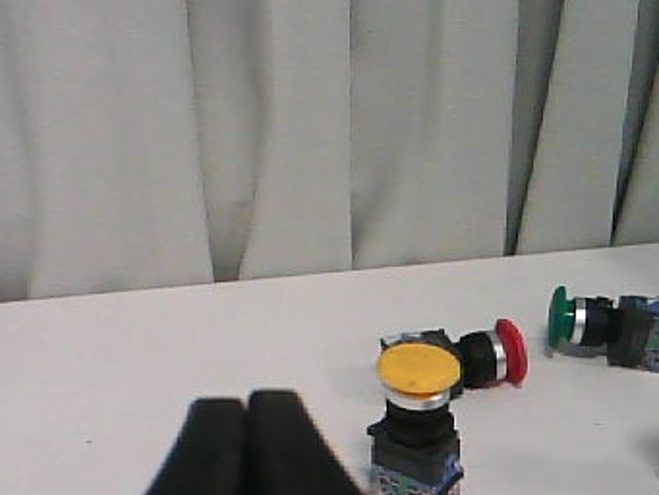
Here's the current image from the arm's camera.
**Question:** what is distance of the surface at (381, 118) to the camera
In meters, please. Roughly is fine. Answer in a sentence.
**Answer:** The distance between the camera and the surface at (381, 118) comes out to 0.67m.

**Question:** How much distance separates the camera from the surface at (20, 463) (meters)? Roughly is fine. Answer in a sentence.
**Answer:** Seen from the camera, the surface at (20, 463) lies at a depth of 0.48m.

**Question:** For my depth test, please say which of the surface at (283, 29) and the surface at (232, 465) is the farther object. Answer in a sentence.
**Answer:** Of the surface at (283, 29) and the surface at (232, 465), the one farther from the camera is the surface at (283, 29).

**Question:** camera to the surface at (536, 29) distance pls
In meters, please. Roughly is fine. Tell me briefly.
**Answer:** Measured from the camera, the surface at (536, 29) is 0.66m away.

